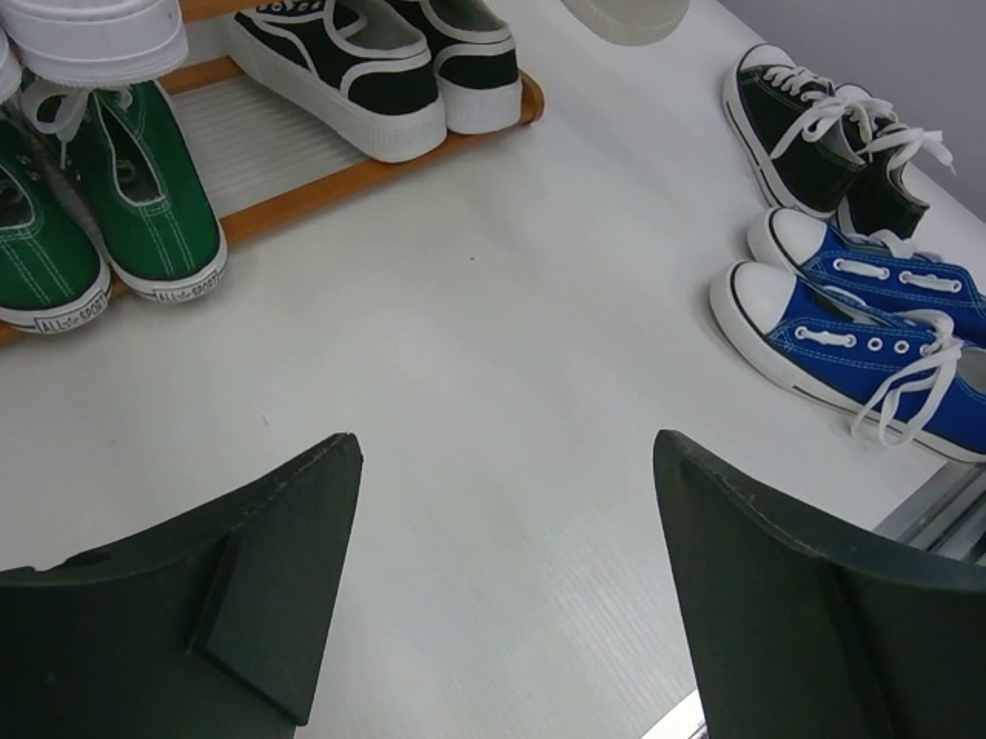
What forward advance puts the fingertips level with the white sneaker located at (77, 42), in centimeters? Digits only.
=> 19.6
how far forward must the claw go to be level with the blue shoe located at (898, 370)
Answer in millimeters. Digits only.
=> 205
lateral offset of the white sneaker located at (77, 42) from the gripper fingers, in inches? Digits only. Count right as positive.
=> -7.5
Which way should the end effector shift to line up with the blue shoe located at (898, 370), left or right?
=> right
